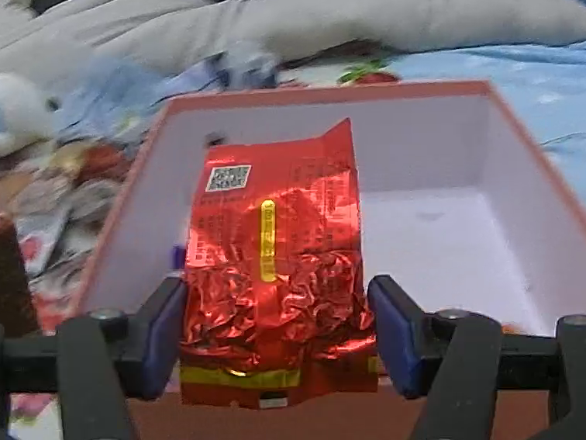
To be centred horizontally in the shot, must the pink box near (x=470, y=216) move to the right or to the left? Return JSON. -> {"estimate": "left"}
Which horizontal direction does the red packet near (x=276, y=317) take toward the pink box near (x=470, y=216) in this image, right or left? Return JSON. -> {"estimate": "right"}
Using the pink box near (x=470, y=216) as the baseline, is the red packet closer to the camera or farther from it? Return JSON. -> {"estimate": "closer"}
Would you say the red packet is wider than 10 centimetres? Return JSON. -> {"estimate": false}
